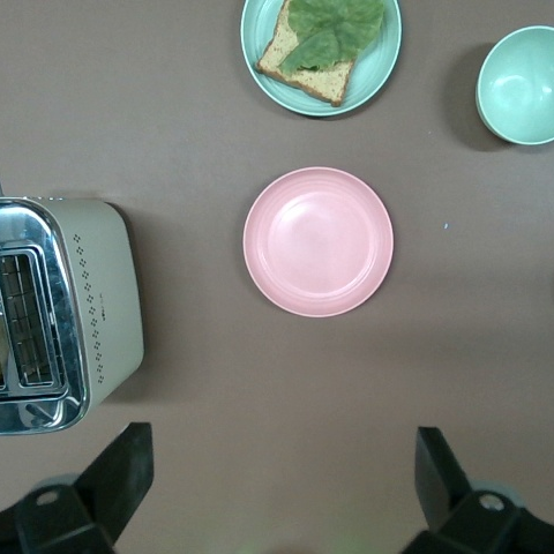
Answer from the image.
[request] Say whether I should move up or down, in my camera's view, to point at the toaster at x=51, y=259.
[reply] up
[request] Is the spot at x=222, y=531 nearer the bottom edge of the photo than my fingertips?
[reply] yes
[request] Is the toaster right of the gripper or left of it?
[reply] left
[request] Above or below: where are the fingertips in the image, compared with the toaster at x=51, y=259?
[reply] below
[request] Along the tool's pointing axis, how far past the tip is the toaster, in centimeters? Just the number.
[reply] 28.8
